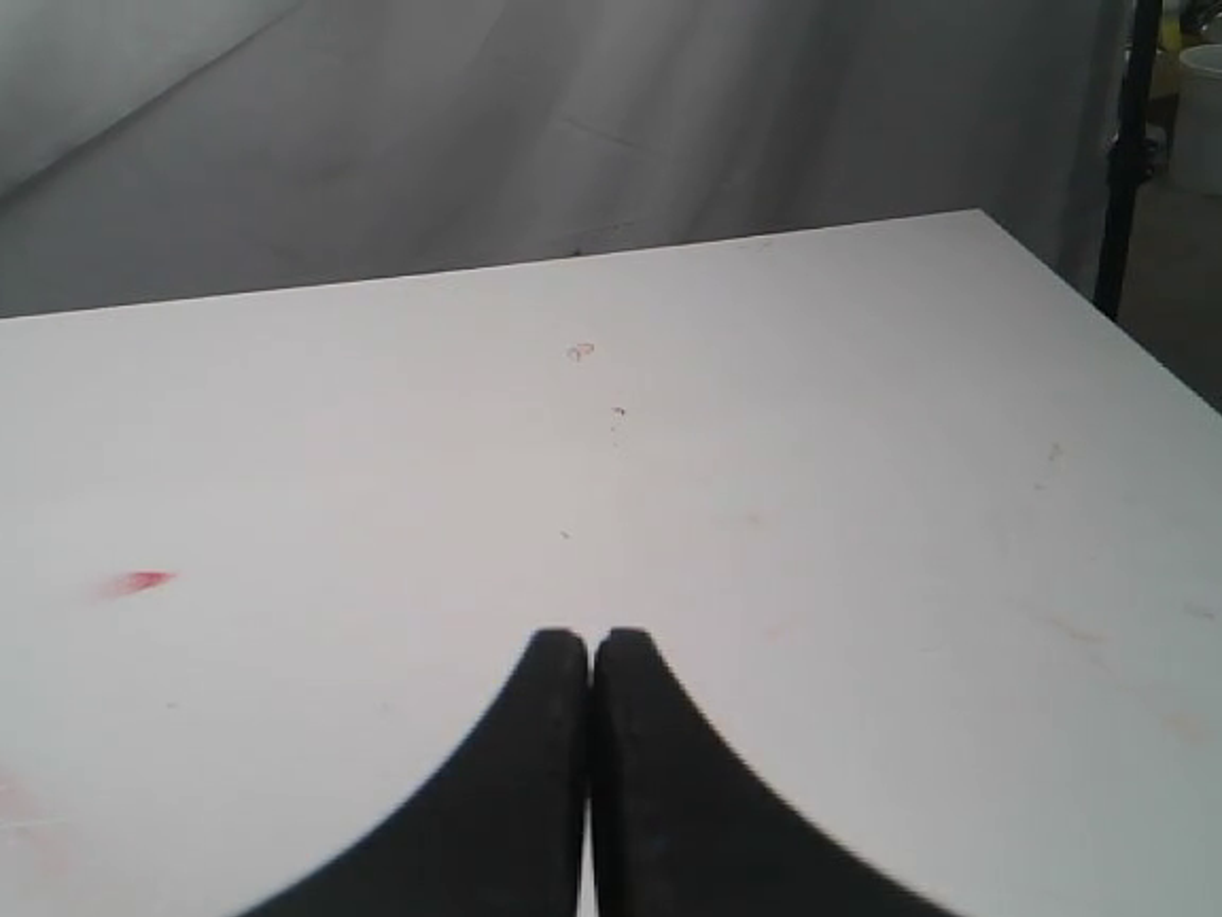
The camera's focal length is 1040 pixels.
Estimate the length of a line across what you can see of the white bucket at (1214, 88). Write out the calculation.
Physical span ≈ 36.6 cm
Edges: (1212, 45), (1212, 194)
Apparent span = 194 - 45 = 149 px
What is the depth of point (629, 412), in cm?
51.6
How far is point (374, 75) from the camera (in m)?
0.872
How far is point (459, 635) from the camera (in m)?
0.393
